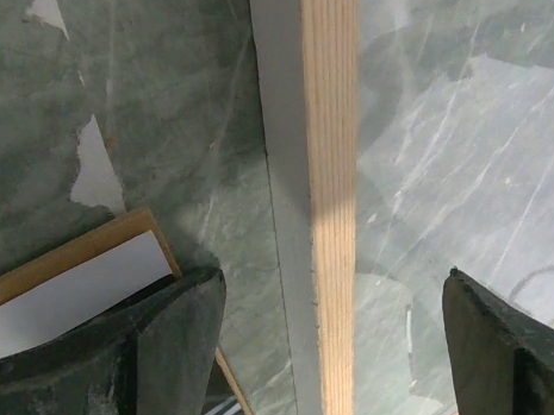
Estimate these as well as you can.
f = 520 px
can u tell if the pane at (546, 31) is left or right of gripper right
